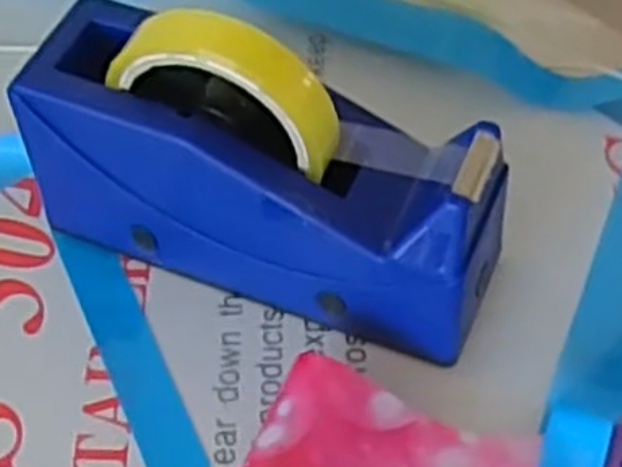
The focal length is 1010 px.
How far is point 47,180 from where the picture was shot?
465mm

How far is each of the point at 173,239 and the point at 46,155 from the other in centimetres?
6.6

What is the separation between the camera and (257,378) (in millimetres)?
443

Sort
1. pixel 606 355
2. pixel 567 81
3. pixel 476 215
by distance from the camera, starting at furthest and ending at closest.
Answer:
pixel 567 81, pixel 606 355, pixel 476 215

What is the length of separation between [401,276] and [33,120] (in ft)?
0.548

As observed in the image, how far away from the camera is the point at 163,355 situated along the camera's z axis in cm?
44.9

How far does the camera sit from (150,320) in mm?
460

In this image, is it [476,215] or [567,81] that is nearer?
[476,215]

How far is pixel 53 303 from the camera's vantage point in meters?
0.468

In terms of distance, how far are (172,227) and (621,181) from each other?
222 mm

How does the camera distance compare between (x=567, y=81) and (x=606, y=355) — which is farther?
(x=567, y=81)

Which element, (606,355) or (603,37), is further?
(603,37)

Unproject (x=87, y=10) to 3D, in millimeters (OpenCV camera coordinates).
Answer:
(-97, -96, 443)

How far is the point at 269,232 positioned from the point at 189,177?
3.9 centimetres

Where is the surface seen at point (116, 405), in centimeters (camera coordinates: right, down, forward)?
(-8.4, 7.5, 43.7)

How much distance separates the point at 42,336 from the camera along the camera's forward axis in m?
0.458

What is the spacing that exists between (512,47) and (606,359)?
17.9 centimetres

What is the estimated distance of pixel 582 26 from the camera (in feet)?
1.775

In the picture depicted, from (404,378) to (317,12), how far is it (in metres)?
0.227

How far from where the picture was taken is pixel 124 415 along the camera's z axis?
1.421 feet

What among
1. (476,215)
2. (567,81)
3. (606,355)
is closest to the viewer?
(476,215)

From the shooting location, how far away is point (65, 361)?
45.0 cm

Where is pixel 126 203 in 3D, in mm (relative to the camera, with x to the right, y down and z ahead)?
(-81, -13, 443)
